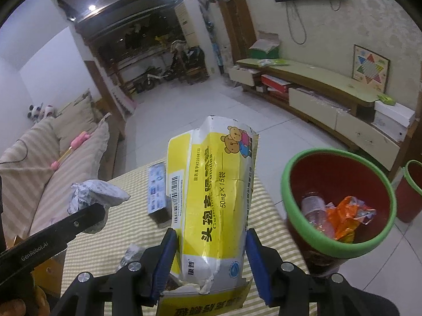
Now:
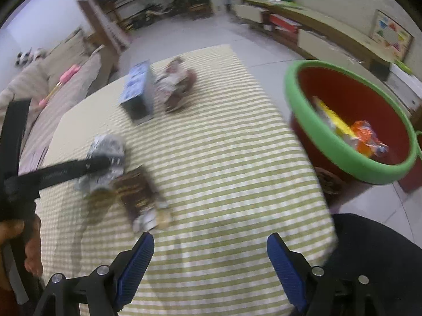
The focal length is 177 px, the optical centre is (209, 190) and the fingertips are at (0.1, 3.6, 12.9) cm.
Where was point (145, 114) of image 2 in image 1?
[167, 218]
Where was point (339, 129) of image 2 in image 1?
[328, 216]
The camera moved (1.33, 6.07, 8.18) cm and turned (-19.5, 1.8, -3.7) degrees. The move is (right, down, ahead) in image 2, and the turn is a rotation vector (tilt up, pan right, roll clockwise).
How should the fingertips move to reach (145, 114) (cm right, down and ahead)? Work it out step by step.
In image 1: (167, 218)
Lens distortion: too large to triangulate
Depth by eye ≈ 25.5 cm
Right of the camera ≈ -10.4 cm
Down from the camera ≈ -12.4 cm
From the fingertips = (right, down, depth) - fingertips = (-10.4, -12.4, 25.5) - (0.1, 3.6, 12.9) = (-10.5, -16.0, 12.6) cm
If I closed now, would that point be between the fingertips? no
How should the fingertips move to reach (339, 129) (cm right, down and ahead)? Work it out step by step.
In image 1: (328, 216)
Lens distortion: too large to triangulate
Depth by eye ≈ 20.2 cm
Right of the camera ≈ 19.6 cm
Down from the camera ≈ -9.2 cm
From the fingertips = (right, down, depth) - fingertips = (19.6, -9.2, 20.2) - (0.1, 3.6, 12.9) = (19.5, -12.8, 7.3) cm
If I closed now, would that point be between the fingertips? no
